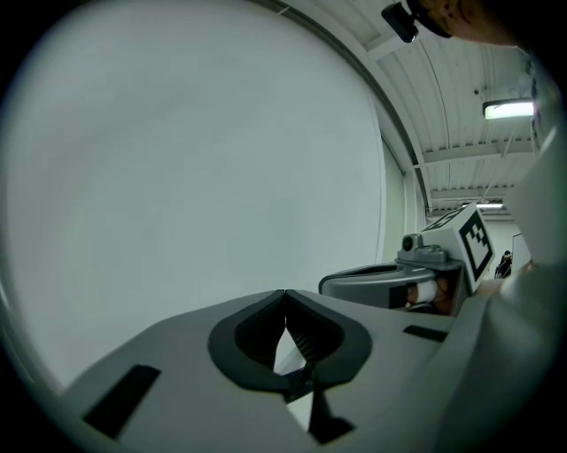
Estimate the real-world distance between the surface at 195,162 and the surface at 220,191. About 3.1 inches
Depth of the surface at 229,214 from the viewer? About 10.3 inches
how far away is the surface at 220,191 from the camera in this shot About 9.9 inches
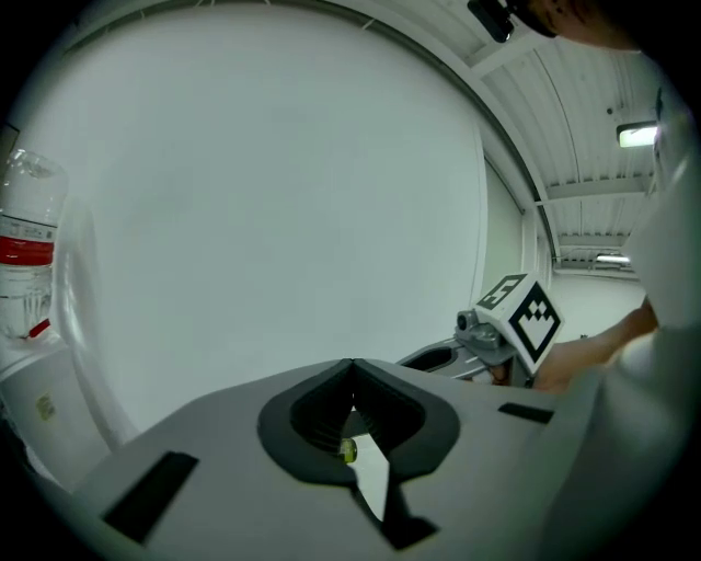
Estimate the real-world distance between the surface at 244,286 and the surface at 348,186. About 15.9 inches
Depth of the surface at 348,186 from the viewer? About 18.0 inches
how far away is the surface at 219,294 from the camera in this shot About 13.7 inches
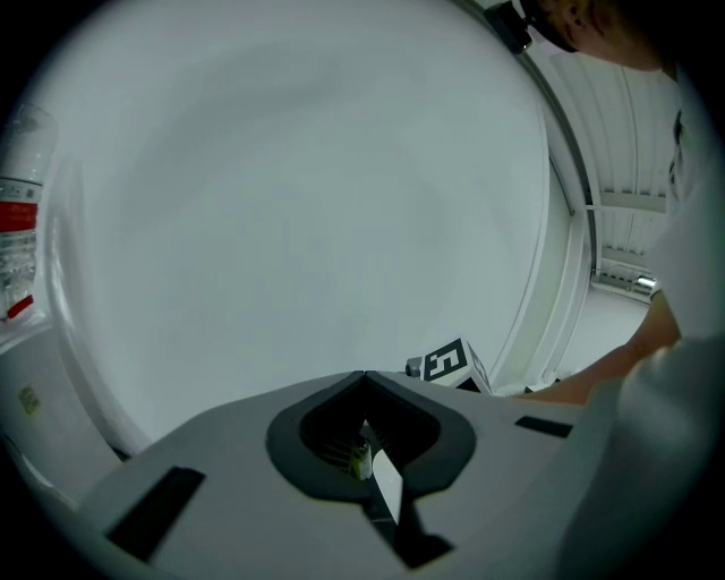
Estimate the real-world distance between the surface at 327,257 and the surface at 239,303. About 6.9 inches
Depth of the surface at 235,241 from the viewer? About 9.2 inches
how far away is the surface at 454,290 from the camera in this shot About 16.3 inches
